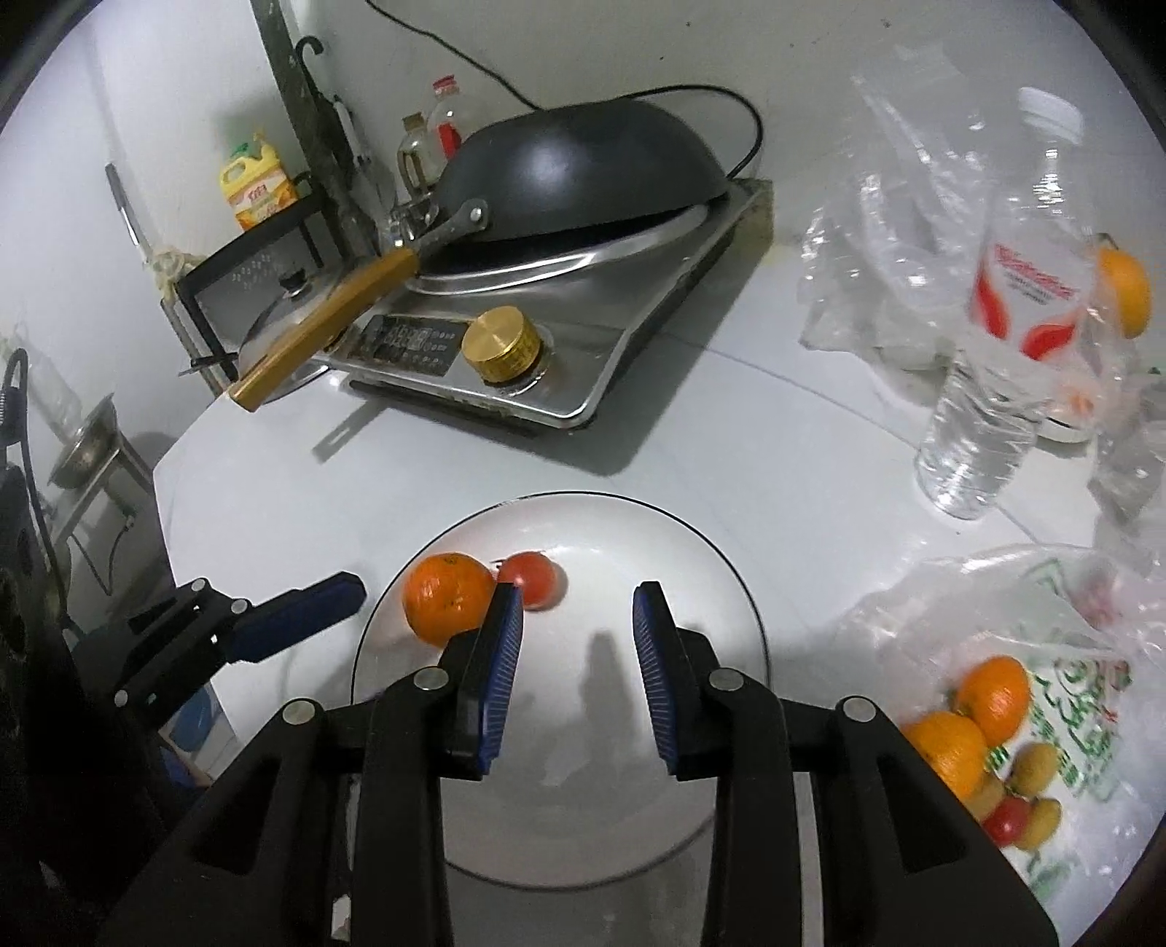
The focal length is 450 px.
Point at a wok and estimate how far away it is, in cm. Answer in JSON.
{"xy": [536, 175], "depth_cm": 29.3}
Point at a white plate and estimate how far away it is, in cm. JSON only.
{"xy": [576, 803], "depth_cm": 14.5}
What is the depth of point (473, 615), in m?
0.182
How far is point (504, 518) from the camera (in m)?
0.224
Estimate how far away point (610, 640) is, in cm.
19.2
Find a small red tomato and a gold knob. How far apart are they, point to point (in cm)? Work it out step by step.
Small red tomato: pixel (536, 577), depth ≈ 19.8 cm
Gold knob: pixel (500, 343), depth ≈ 21.6 cm
Difference in the image plane ≈ 11.3 cm
Depth difference = 21.6 - 19.8 = 1.8 cm
Total distance = √(difference in the image plane² + depth difference²) = √(11.3² + 1.8²) = 11.4 cm
